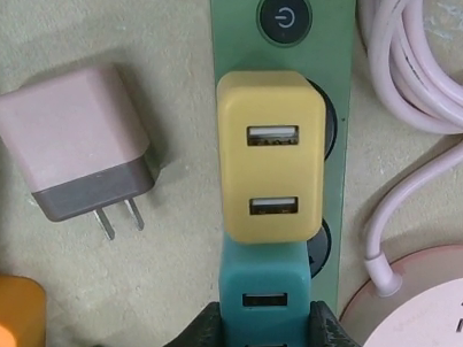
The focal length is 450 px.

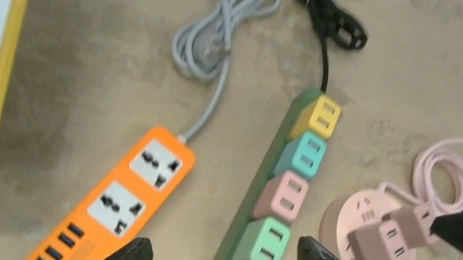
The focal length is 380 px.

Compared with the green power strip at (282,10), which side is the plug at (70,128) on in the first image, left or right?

left

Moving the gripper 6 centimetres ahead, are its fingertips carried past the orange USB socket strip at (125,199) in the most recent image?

no

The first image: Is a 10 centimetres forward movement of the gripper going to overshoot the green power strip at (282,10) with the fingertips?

yes

